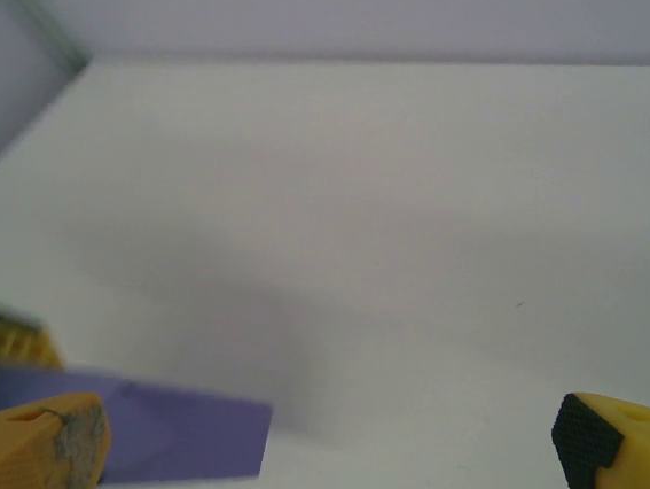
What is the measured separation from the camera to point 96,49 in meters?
0.766

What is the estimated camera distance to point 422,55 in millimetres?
513

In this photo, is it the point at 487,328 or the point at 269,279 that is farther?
the point at 269,279

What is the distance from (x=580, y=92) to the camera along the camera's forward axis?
410mm

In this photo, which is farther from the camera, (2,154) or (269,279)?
(2,154)

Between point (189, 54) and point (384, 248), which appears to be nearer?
point (384, 248)

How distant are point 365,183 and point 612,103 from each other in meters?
0.228

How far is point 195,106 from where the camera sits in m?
0.598

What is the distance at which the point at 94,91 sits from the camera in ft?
2.357

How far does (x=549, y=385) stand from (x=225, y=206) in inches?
13.29

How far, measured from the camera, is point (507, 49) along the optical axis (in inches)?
18.38

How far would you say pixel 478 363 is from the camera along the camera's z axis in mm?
305

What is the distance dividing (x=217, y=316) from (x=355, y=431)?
16.0cm

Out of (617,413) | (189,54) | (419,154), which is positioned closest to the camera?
(617,413)

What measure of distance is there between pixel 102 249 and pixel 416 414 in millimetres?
379

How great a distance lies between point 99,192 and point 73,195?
41mm

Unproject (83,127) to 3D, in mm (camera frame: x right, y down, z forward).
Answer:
(-358, -172, 661)

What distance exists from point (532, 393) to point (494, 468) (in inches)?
2.10

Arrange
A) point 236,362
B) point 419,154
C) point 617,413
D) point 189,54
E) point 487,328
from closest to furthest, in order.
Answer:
point 617,413 → point 487,328 → point 236,362 → point 419,154 → point 189,54

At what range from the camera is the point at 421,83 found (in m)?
0.485

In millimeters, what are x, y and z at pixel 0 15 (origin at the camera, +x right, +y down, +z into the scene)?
(-494, -348, 681)

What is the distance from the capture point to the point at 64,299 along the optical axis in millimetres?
467

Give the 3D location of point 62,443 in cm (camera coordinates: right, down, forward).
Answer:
(-4.8, 3.7, 8.1)
